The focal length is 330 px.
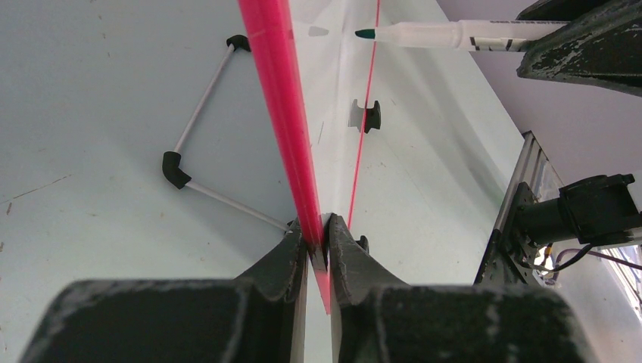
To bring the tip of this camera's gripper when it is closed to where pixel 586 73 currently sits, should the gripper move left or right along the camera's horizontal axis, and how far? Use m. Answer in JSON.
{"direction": "right", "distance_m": 0.097}

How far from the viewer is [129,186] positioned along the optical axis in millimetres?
197

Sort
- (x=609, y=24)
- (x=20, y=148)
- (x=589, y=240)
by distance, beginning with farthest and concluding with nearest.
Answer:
(x=589, y=240)
(x=20, y=148)
(x=609, y=24)

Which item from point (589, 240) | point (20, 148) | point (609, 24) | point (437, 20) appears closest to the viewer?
point (609, 24)

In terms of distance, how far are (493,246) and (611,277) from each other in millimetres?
527

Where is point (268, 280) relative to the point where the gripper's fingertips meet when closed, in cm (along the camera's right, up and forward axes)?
(-1.1, -0.4, -7.3)

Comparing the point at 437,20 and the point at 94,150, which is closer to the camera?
the point at 94,150

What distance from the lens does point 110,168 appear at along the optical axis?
194mm

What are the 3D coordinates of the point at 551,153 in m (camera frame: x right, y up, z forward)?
(0.508, 0.062, 0.719)

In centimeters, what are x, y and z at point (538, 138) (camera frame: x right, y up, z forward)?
(47.8, 9.6, 71.7)

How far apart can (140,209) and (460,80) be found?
1.846 ft

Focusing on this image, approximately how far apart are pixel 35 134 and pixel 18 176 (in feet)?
0.082

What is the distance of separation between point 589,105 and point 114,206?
80.1 cm

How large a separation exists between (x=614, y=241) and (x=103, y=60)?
570 mm

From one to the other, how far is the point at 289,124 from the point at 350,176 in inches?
9.93

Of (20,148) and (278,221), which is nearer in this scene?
(20,148)

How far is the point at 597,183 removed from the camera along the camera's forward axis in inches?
16.39

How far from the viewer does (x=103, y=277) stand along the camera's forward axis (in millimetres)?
174

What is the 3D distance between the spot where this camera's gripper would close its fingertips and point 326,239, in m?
0.030

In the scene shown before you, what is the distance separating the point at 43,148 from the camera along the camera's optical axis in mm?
177

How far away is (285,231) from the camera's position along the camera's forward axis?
9.95 inches

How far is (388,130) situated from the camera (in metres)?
0.387

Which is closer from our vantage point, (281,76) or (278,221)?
(281,76)

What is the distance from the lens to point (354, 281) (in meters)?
0.074

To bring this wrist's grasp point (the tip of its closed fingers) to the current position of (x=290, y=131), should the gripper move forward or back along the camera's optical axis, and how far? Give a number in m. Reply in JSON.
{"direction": "back", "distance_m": 0.077}

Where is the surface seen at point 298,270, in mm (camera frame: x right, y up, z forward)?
(-6, -23, 85)

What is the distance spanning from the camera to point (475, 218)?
448mm
